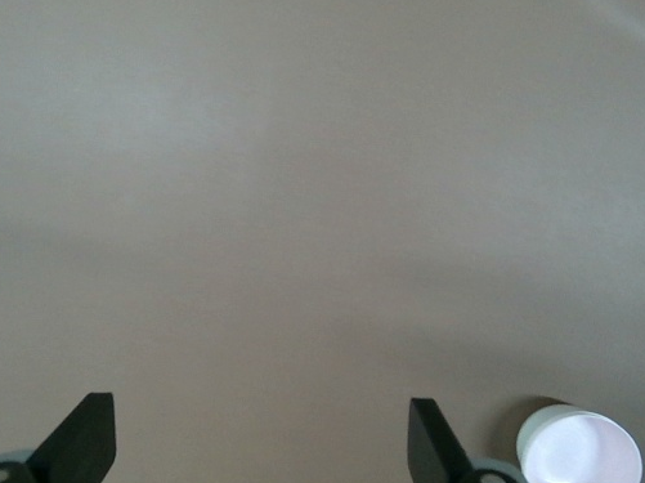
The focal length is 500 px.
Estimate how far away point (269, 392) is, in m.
0.585
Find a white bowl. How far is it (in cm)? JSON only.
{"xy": [574, 450], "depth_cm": 54.6}
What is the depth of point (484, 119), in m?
0.540
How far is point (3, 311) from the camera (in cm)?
59.0
